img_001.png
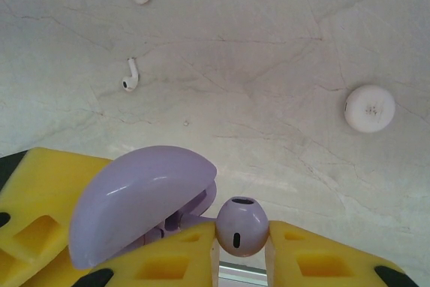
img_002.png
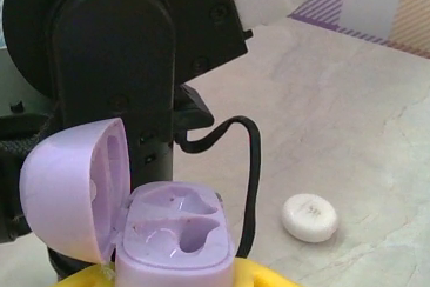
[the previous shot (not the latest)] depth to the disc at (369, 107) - 289 mm
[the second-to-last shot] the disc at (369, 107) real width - 48 mm
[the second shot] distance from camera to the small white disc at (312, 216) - 402 mm
